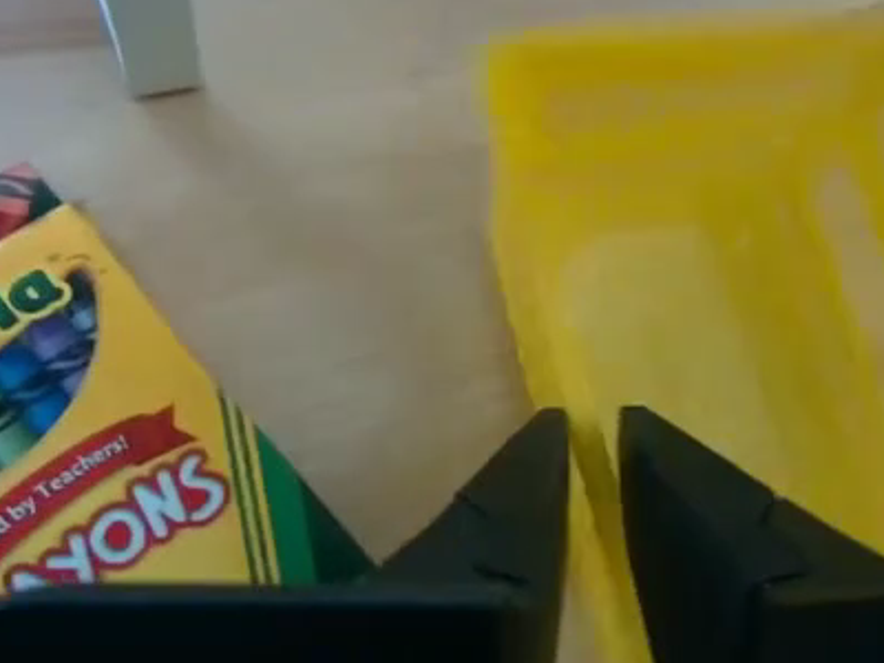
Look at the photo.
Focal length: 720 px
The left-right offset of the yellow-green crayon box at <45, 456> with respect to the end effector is 0.10m left.
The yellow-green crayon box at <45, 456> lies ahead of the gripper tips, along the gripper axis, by 0.01m.
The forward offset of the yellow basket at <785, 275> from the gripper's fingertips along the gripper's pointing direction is 0.09m.
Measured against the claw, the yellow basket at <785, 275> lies right.
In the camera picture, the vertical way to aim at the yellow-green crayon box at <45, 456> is down.
